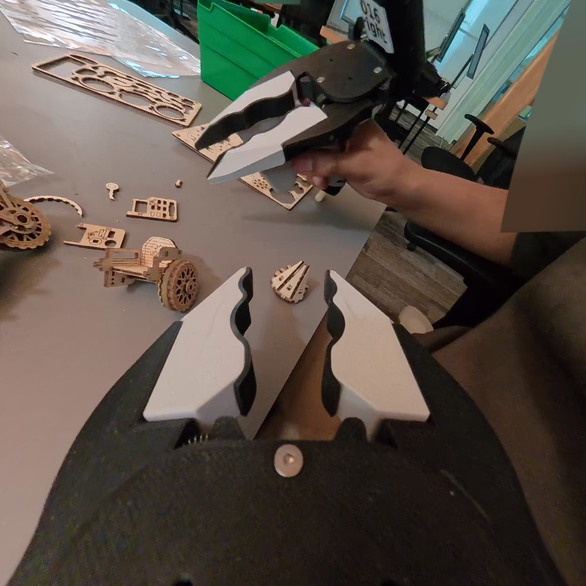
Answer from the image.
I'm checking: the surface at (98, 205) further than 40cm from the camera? No
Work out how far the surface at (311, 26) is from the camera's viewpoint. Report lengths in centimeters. Approx. 243cm
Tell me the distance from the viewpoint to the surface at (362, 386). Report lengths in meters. Approx. 0.07m
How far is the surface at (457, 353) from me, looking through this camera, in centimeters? Approx. 22cm
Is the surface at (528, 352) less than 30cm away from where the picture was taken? Yes
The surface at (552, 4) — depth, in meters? Approx. 3.78m
